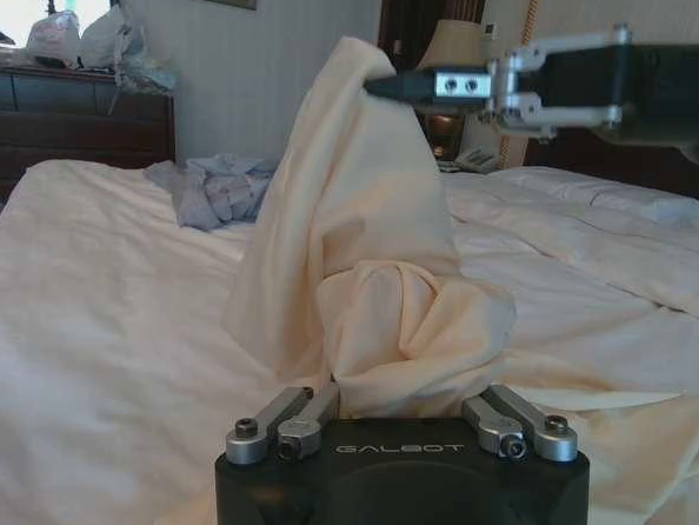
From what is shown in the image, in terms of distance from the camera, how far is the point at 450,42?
2393 mm

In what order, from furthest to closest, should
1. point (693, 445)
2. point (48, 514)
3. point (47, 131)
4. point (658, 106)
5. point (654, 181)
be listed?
point (47, 131) > point (654, 181) > point (693, 445) > point (48, 514) > point (658, 106)

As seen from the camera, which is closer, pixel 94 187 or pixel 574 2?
pixel 94 187

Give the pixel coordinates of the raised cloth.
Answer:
(359, 254)

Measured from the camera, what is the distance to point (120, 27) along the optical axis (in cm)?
252.4

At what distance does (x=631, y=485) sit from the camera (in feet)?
1.22

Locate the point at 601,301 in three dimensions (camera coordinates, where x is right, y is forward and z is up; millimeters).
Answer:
(446, 802, -70)

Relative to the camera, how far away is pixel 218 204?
0.95 meters

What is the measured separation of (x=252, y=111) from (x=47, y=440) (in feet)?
10.76

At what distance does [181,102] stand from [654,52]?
3.35 metres

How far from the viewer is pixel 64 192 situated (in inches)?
42.40

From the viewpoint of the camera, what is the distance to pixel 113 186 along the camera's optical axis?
1190 mm

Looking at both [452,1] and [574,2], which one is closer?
[574,2]

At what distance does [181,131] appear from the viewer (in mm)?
3213

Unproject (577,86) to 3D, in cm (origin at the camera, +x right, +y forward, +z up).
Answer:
(11.2, 22.5, 8.6)

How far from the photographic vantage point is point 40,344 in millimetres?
489

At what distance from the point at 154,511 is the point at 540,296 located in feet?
2.19

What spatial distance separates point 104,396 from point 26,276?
305 millimetres
